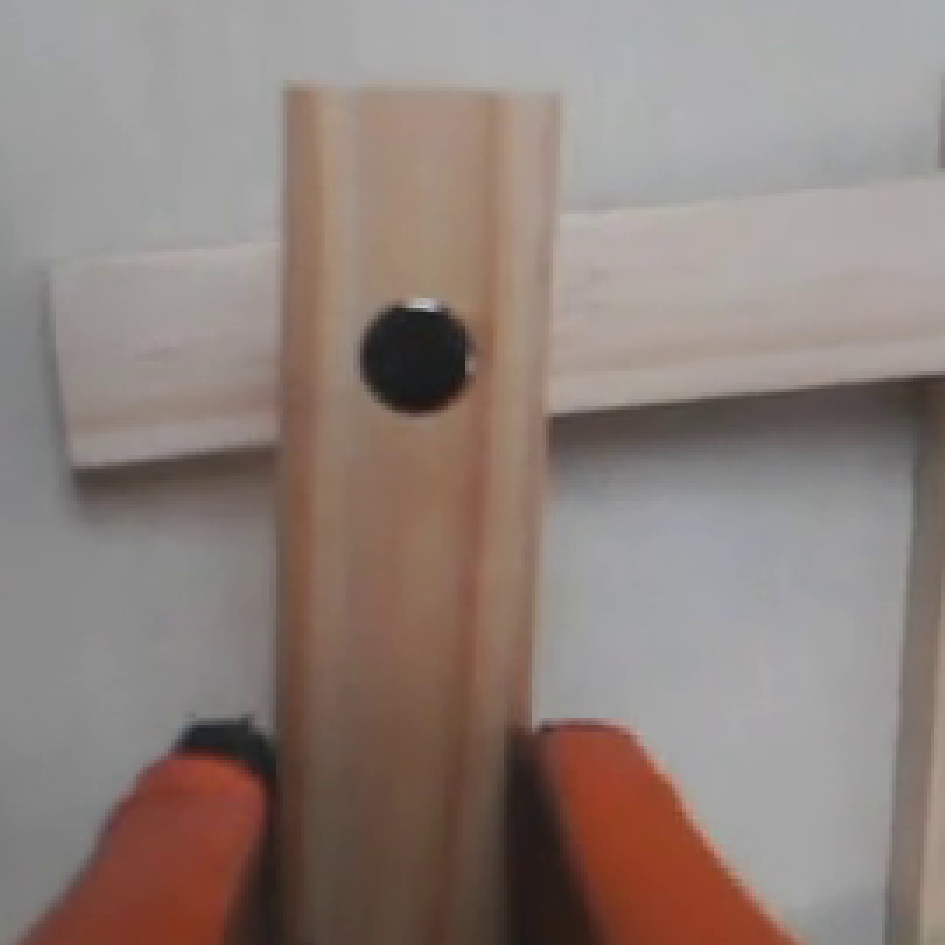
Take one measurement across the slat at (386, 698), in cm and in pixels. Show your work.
Physical span ≈ 1.6 cm
Edges: (281, 696), (525, 702)
Span in pixels = √((525 − 281)² + (702 − 696)²) = 244 px
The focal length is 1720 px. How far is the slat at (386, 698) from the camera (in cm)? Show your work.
Distance = focal length × physical span ÷ span in pixels = 1720 × 1.6 ÷ 244 = 11.3 cm
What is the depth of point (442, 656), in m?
0.109
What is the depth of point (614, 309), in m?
0.144
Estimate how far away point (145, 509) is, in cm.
14.6
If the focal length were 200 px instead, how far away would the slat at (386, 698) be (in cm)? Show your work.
Distance = focal length × physical span ÷ span in pixels = 200 × 1.6 ÷ 244 = 1.3 cm
